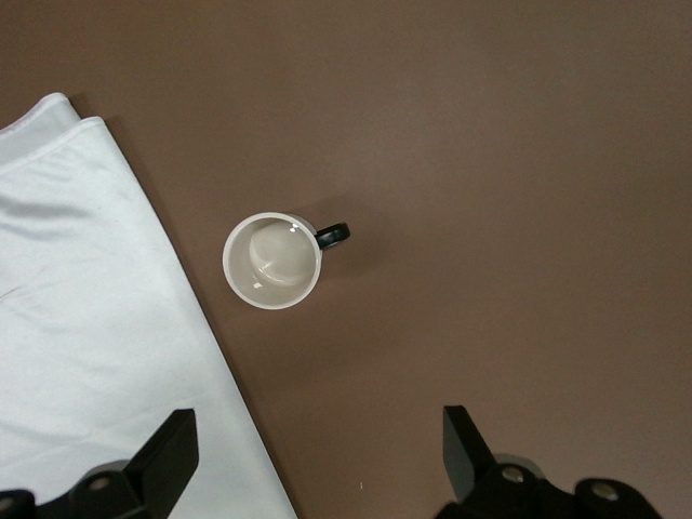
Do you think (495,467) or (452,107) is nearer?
(495,467)

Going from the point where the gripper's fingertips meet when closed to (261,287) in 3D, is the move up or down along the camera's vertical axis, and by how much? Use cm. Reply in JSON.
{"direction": "up", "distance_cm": 3.1}

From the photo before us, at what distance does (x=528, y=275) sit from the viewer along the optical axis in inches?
19.36

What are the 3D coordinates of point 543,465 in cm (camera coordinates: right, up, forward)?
(24.9, -26.2, 53.1)

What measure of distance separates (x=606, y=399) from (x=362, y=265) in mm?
347

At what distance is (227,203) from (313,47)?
0.197m

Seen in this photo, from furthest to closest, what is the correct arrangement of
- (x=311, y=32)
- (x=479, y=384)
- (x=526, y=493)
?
(x=479, y=384), (x=311, y=32), (x=526, y=493)

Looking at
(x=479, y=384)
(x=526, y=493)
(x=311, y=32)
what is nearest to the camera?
(x=526, y=493)

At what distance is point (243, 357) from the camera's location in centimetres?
51.1

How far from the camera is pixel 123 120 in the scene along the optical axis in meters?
0.467

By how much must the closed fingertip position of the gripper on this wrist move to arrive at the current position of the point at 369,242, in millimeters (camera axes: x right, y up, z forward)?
(35, 81, 324)

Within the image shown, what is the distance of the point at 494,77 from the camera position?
18.00 inches

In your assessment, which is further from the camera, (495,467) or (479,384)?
(479,384)

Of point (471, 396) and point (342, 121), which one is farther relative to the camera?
point (471, 396)

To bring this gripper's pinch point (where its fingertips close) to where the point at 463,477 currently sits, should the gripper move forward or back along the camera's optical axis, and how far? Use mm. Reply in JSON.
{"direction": "back", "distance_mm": 42}

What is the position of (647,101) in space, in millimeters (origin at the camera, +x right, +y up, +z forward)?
(331, 178, 460)

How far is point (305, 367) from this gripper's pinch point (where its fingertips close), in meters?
0.358

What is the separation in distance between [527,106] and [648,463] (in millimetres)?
472

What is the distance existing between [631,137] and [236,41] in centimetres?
45.3

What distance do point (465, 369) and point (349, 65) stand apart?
1.242ft

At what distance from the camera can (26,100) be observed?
1.522ft

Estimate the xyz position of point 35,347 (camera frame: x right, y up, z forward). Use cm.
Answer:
(-38.3, -10.6, 50.6)

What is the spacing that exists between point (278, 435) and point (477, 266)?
323 mm

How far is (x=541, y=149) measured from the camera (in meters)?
0.469

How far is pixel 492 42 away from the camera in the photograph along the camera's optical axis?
1.481ft

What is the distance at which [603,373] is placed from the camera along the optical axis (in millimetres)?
510

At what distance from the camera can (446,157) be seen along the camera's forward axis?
1.546ft
